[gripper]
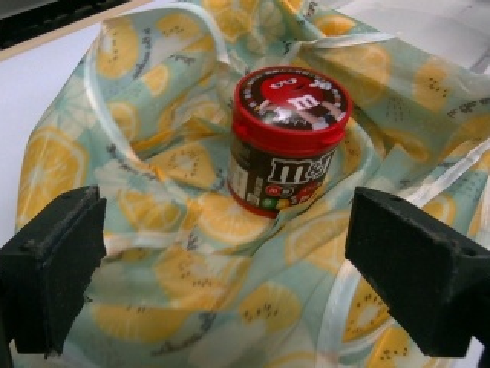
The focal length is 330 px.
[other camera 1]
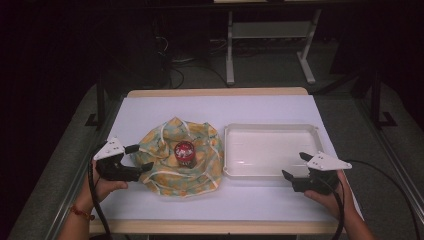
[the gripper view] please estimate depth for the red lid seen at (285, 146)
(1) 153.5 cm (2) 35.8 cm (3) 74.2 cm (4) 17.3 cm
4

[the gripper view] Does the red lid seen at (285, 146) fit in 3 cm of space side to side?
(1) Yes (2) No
2

